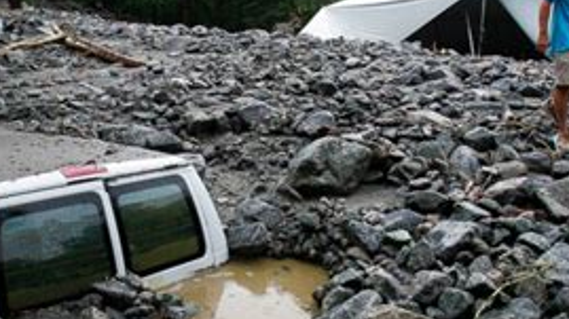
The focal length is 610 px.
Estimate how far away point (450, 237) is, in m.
4.26
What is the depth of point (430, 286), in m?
3.71
